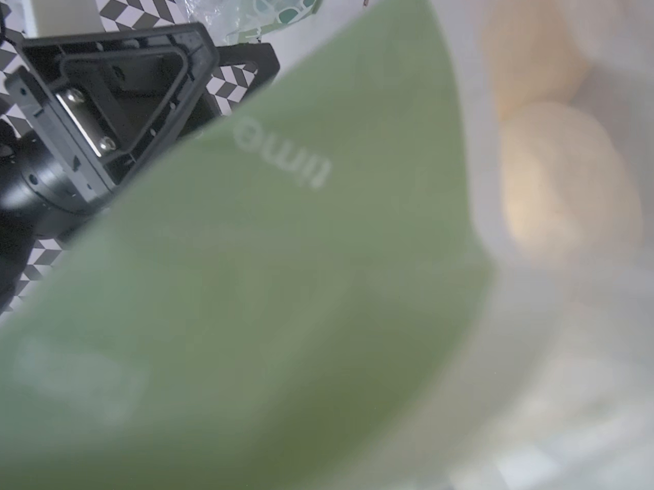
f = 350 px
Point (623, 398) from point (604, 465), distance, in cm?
About 2.9 centimeters, straight-line.
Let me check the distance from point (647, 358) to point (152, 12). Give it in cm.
Around 65.9 centimeters.
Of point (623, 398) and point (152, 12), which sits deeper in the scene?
That's point (152, 12).
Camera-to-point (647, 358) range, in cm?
Maybe 12.9 centimeters.
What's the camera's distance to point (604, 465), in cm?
I'd say 13.5 centimeters.
